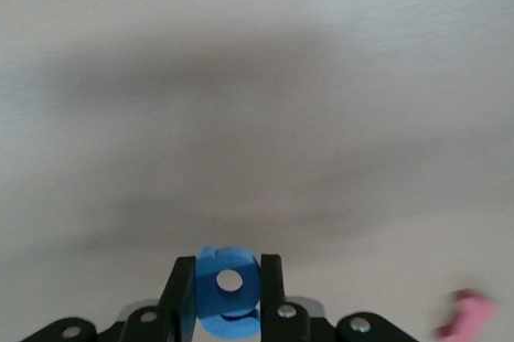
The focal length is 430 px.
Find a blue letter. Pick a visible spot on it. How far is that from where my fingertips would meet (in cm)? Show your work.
Where the fingertips would meet: pixel (227, 277), depth ≈ 16.4 cm
Blue letter: pixel (227, 323), depth ≈ 14.6 cm
Forward = object depth - fingertip depth = 14.6 - 16.4 = -1.8 cm
Right of the fingertips ≈ 0.1 cm
Down from the fingertips ≈ 1.0 cm
Distance = √(forward² + right² + down²) = √((-1.8)² + 0.1² + 1.0²) = 2.1 cm
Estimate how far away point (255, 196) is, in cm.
20.8
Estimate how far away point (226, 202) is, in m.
0.210
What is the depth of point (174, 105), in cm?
20.1
